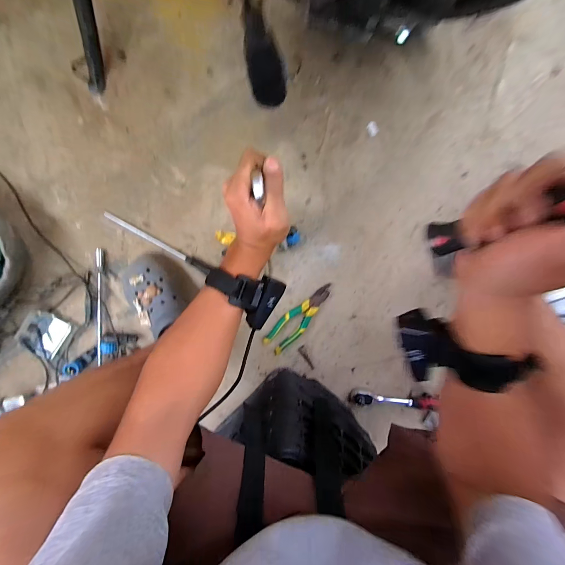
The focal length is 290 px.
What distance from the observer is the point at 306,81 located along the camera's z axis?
0.595 metres

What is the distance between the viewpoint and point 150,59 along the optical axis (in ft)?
1.867

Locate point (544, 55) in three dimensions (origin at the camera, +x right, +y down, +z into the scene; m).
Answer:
(0.560, -0.484, 0.618)

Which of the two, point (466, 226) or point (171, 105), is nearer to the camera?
point (466, 226)

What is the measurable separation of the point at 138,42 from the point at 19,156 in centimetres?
32.2

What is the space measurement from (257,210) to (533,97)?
74.5 cm

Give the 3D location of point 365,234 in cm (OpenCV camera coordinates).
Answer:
(18.9, -10.9, 65.6)

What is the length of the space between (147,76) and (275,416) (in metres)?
0.702

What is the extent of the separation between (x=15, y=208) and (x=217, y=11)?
55.7cm

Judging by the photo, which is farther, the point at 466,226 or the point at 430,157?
the point at 430,157

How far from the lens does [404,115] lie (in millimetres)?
628

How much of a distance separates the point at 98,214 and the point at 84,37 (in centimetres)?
30.0

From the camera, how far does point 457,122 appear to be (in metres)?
0.640

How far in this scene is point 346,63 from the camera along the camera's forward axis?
595 millimetres

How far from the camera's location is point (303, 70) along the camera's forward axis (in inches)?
23.33

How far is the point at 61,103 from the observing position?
563 millimetres

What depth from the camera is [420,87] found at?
2.043 feet

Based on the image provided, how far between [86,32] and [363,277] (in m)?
0.687

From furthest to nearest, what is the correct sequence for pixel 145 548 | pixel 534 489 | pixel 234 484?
pixel 234 484, pixel 534 489, pixel 145 548

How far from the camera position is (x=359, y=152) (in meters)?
0.628

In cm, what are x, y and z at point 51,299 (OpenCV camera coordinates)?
(-47.6, 3.5, 59.6)

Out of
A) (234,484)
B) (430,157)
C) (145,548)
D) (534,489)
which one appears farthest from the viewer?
(430,157)

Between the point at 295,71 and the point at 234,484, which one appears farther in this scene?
the point at 295,71
